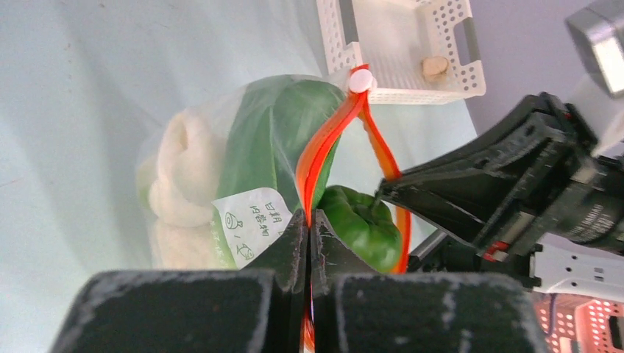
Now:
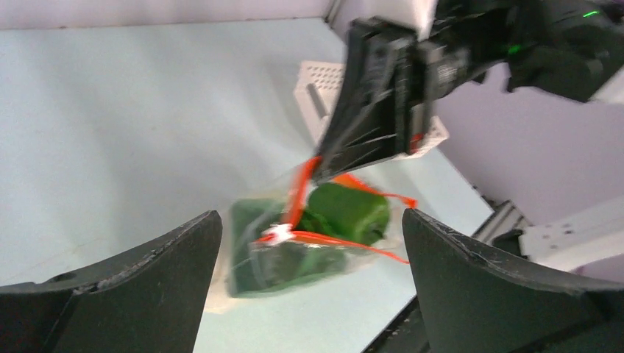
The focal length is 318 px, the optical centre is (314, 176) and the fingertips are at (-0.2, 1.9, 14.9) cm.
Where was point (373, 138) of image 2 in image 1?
[458, 206]
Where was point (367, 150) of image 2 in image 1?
[444, 211]
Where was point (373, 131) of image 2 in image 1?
[464, 201]
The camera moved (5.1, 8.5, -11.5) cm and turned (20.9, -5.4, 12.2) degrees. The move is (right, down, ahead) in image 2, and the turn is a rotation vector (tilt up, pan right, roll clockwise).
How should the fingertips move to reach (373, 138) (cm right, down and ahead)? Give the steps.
Same point in image 1: (458, 206)
Lens distortion: small
Without the rotation = (458, 206) rotated by (-20.9, 5.4, -12.2) degrees = (529, 296)
Disparity in y = 296 - 138 = 158 px
Pixels from centre = 296 - 176 = 120 px
Depth = (focal length * move down - pixels from centre * move ahead) / disparity = (318 * 8.5 - 120 * (-11.5)) / 158 = (2703 - (-1380)) / 158 = 4083 / 158 = 25.8 cm
Right of the camera = (x - centre x) * depth / focal length = (373 - 314) * 25.8 / 318 = 4.8 cm
Down from the camera = (y - centre y) * depth / focal length = (138 - 176) * 25.8 / 318 = -3.1 cm
Offset = (right, down, depth) - fingertips = (4.8, -3.1, 25.8) - (-0.2, 1.9, 14.9) = (5.0, -5.0, 10.9) cm
Would the fingertips close on that exact spot? no
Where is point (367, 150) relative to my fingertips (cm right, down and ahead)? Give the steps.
Same point in image 1: (444, 211)
Lens distortion: small
Without the rotation = (444, 211) rotated by (-20.9, 5.4, -12.2) degrees = (515, 305)
Disparity in y = 305 - 150 = 155 px
Pixels from centre = 305 - 176 = 129 px
Depth = (focal length * move down - pixels from centre * move ahead) / disparity = (318 * 8.5 - 129 * (-11.5)) / 155 = (2703 - (-1483.5)) / 155 = 4186.5 / 155 = 27.0 cm
Right of the camera = (x - centre x) * depth / focal length = (367 - 314) * 27.0 / 318 = 4.5 cm
Down from the camera = (y - centre y) * depth / focal length = (150 - 176) * 27.0 / 318 = -2.2 cm
Offset = (right, down, depth) - fingertips = (4.5, -2.2, 27.0) - (-0.2, 1.9, 14.9) = (4.7, -4.1, 12.1) cm
Would the fingertips close on that exact spot? no
